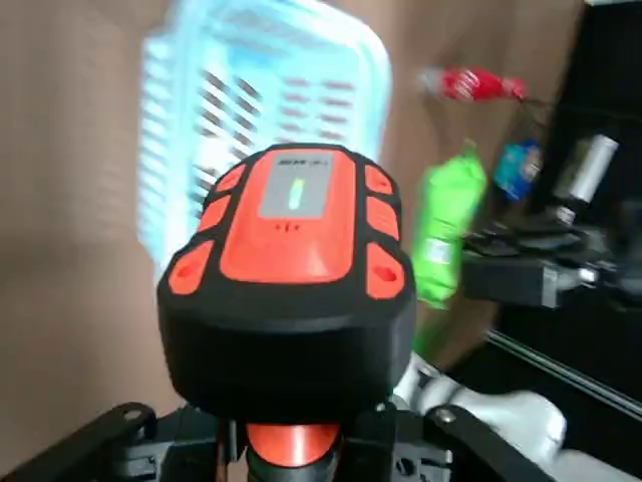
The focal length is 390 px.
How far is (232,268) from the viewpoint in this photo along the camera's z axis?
82 mm

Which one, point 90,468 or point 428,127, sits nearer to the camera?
point 90,468

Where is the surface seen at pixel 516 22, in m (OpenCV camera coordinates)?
(0.454, -0.525, 0.904)

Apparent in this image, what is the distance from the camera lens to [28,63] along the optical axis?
36.2 cm

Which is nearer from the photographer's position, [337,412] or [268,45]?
[337,412]

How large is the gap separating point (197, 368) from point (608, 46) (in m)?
1.41

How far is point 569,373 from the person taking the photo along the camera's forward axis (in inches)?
50.19

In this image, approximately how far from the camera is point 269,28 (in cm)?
40.9

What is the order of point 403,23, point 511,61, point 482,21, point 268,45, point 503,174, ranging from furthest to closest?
point 503,174 > point 511,61 > point 482,21 > point 403,23 > point 268,45

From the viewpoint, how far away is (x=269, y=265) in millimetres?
81

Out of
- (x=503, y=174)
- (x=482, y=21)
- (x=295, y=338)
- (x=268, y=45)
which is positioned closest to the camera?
(x=295, y=338)

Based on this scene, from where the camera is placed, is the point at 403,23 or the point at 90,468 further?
the point at 403,23

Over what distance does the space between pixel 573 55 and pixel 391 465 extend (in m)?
1.40

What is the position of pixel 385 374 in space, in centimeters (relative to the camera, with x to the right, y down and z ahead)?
(1.2, 2.5, 7.7)

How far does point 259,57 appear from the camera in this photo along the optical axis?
0.50m

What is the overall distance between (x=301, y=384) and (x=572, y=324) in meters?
1.47

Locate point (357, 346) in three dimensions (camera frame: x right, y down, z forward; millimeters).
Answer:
(6, 19, 72)

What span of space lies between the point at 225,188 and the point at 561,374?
59.03 inches

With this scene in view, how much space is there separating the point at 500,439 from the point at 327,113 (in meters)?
0.42

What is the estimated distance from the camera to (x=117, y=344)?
51.7cm

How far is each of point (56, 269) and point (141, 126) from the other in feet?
0.62

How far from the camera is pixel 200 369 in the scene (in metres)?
0.08

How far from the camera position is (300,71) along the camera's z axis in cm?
47.3
